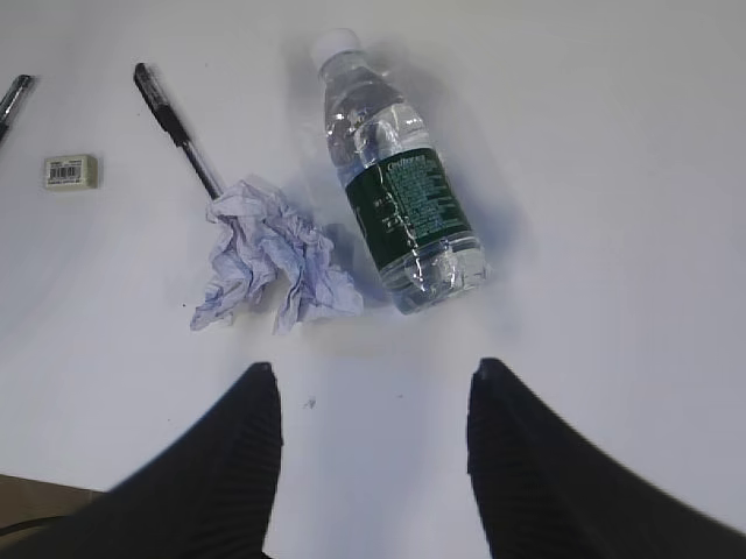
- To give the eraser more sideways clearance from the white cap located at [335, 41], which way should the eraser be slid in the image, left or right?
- left
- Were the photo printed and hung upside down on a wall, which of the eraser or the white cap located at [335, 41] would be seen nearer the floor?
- the white cap
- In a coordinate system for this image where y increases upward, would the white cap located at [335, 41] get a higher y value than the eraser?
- yes
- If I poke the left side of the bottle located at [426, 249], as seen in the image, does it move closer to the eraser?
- no
